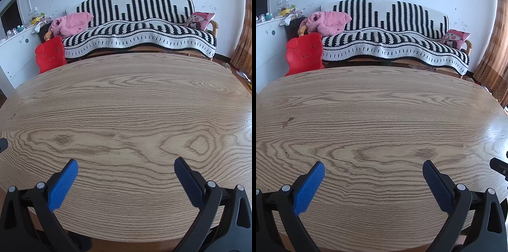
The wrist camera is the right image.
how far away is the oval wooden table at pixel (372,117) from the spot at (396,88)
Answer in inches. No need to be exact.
5 in

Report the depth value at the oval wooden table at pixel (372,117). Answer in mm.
273 mm

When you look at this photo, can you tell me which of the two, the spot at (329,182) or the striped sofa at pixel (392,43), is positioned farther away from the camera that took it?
The striped sofa at pixel (392,43)

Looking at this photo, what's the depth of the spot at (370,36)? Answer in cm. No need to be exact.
82 cm

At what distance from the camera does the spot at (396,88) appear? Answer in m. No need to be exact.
0.36 m

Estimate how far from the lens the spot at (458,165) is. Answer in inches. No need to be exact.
8 in

